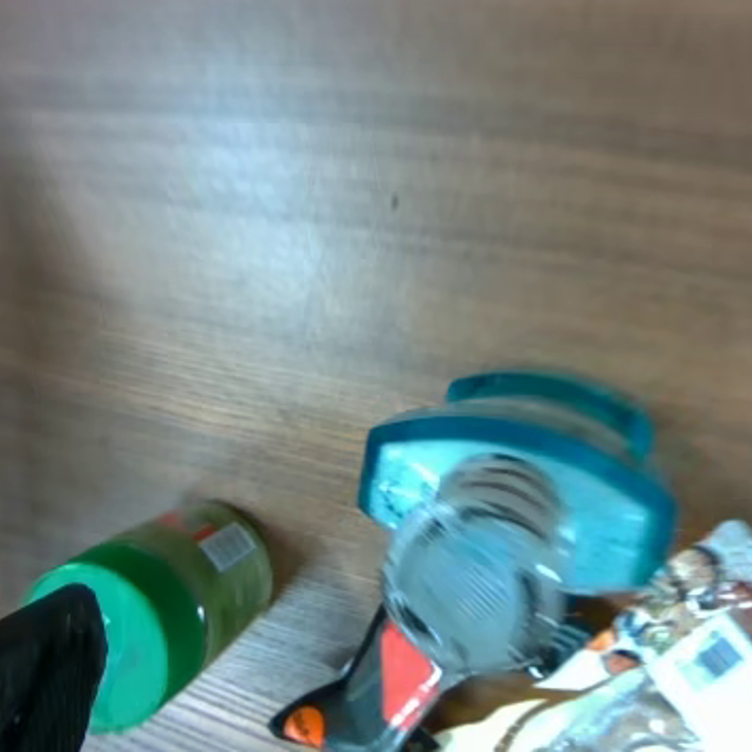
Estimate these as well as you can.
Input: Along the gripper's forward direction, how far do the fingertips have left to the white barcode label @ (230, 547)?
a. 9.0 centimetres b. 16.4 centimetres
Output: b.
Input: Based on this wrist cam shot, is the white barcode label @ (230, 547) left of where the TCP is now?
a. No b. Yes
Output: b.
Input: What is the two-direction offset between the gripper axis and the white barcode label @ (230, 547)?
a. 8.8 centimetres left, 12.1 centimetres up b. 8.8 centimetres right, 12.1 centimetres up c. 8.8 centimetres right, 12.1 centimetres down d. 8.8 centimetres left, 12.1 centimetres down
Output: d.
